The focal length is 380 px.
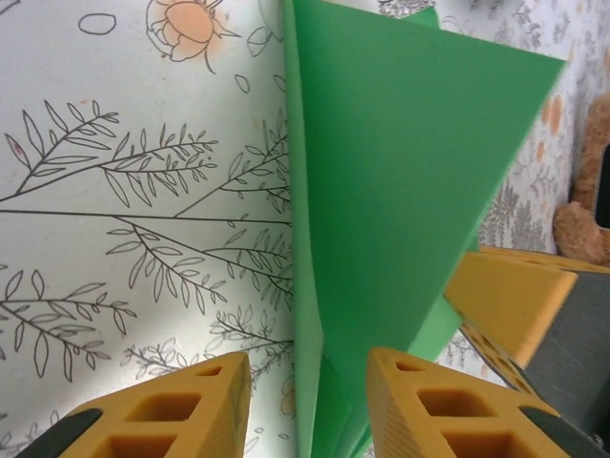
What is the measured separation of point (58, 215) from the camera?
0.083 m

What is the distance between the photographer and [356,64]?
98mm

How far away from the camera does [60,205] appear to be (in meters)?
0.083

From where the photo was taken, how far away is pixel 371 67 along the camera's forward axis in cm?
9.6

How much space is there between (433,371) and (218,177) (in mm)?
76

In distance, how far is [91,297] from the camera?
9.1 cm

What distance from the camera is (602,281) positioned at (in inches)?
4.73

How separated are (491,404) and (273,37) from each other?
11.2 cm

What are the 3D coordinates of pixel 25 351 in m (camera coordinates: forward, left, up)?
(0.083, 0.061, -0.027)

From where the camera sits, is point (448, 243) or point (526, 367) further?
point (526, 367)

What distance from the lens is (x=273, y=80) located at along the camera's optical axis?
12.0 cm

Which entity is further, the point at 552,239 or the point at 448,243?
the point at 552,239

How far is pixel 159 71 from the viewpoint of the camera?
0.310ft

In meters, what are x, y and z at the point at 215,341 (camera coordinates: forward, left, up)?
(0.119, 0.027, -0.035)

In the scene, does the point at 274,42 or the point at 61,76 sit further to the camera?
the point at 274,42

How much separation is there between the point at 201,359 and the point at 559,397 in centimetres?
12.0

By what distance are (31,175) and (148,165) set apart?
0.025m

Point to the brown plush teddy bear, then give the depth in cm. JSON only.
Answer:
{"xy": [581, 230], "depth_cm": 41.7}
